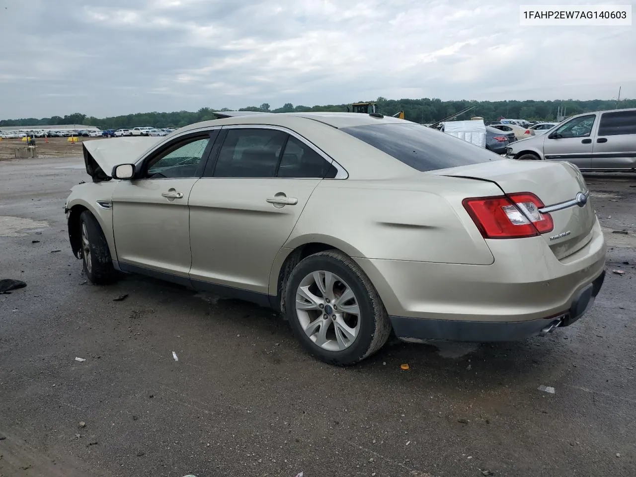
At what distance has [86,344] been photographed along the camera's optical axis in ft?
13.2

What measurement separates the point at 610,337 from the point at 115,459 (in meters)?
3.40

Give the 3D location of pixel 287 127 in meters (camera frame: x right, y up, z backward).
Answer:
(-0.22, 0.80, -3.82)

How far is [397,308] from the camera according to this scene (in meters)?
3.10

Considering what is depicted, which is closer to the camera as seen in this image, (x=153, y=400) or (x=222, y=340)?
(x=153, y=400)

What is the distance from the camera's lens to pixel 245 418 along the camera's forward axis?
2945 millimetres

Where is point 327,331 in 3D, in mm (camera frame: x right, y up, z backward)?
(61, -617, -3525)

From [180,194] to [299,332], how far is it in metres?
1.54

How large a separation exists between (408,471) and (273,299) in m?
1.66

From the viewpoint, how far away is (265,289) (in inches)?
149

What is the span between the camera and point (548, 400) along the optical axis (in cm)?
304

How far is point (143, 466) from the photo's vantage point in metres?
2.56

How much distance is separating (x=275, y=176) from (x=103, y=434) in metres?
1.95

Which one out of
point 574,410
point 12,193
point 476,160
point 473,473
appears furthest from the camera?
point 12,193

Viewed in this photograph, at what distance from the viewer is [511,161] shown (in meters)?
3.90

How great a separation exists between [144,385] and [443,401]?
185 cm

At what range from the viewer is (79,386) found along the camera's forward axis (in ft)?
11.1

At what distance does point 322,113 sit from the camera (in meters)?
4.25

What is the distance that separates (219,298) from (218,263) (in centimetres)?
106

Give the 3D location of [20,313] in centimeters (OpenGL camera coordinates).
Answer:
(-266, -67, -474)

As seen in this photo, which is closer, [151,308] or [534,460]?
[534,460]

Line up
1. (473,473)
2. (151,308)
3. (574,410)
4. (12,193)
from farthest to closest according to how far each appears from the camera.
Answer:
(12,193) > (151,308) > (574,410) > (473,473)
